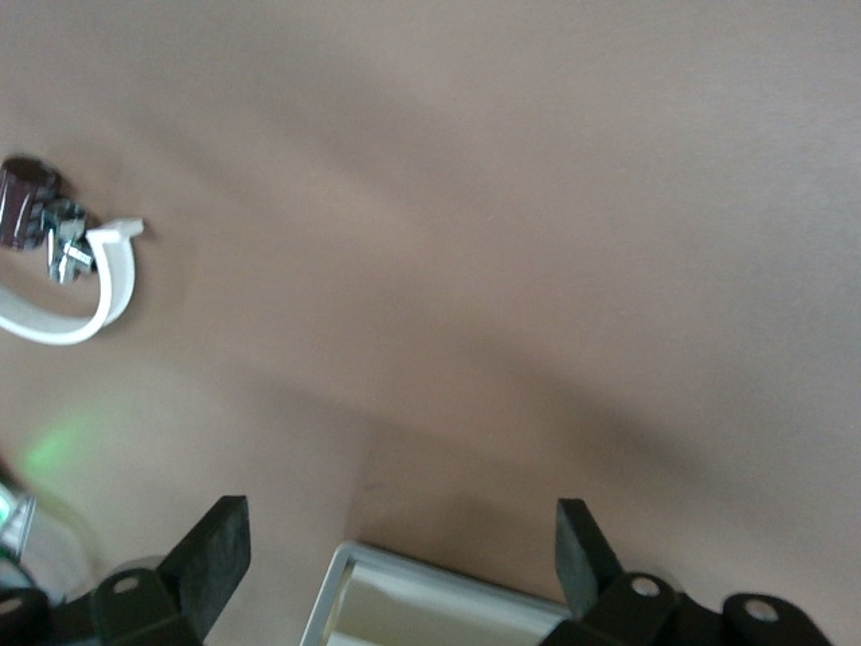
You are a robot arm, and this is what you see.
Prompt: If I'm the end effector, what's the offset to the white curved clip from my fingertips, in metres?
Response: 0.316 m to the left, 0.048 m up and 0.248 m forward.

